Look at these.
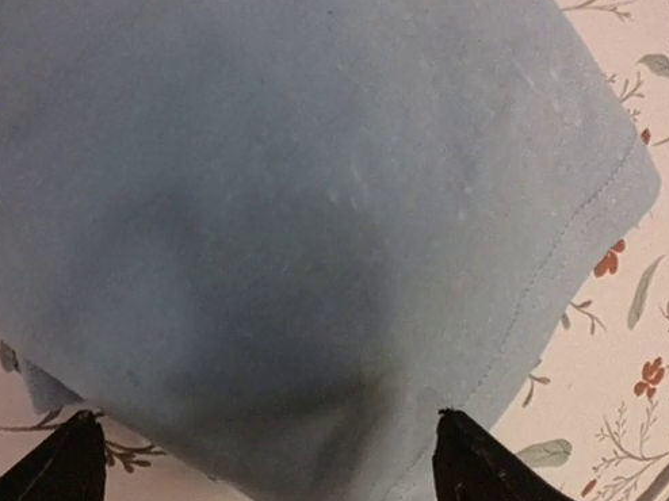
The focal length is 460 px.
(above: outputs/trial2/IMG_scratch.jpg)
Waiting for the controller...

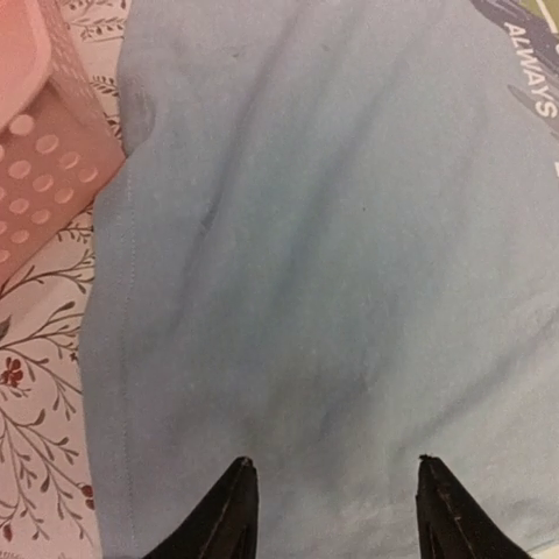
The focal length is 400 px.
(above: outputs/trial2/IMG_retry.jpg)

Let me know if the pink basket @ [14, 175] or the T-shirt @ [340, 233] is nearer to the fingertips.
the T-shirt
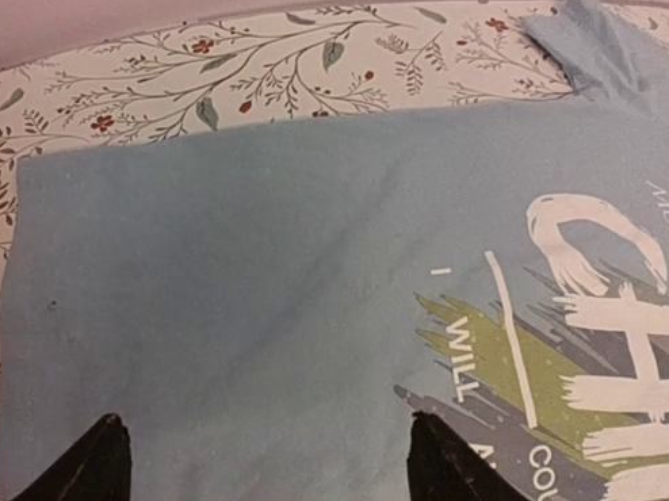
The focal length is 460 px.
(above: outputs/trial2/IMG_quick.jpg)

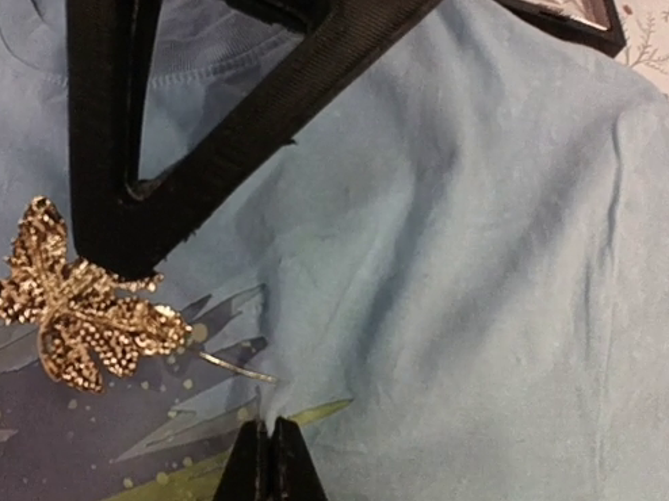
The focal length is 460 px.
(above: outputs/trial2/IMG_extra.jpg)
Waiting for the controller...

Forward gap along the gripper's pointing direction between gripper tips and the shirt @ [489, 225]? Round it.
2 inches
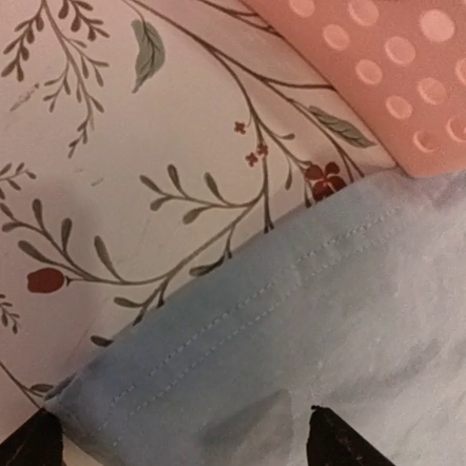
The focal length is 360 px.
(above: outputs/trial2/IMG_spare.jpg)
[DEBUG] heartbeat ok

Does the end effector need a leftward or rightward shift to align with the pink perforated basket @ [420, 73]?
right
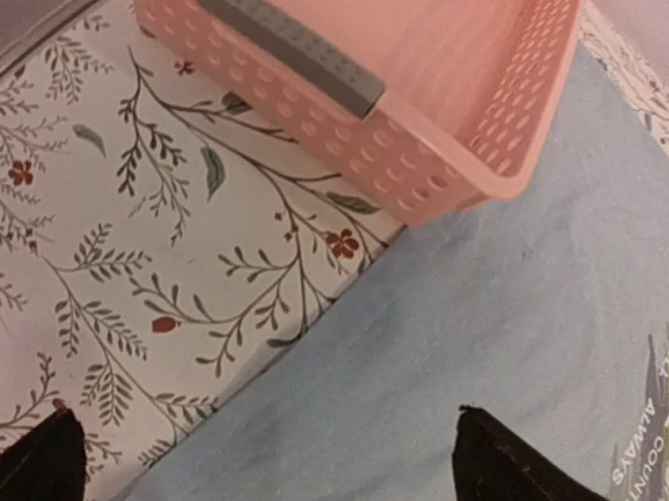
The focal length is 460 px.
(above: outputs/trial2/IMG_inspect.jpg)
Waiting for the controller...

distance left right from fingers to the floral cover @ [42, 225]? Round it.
4 inches left
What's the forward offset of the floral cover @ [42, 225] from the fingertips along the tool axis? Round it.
4 inches
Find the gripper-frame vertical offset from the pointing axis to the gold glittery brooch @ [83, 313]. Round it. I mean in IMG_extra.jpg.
1 inch up
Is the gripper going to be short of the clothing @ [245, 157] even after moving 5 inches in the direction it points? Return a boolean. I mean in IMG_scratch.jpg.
false
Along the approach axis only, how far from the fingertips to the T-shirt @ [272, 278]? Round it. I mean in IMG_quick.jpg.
5 inches
